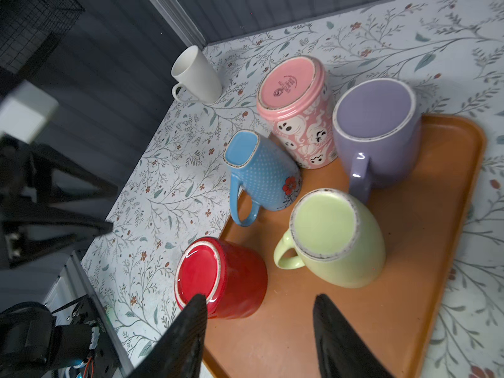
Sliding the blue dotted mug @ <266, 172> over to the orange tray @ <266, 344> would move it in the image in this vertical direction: down.
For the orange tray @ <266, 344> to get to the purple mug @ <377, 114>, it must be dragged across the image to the right.
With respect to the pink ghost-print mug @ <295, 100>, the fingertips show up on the left side of the frame.
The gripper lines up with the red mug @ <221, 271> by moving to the left.
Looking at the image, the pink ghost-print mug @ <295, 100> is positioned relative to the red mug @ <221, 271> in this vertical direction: up.
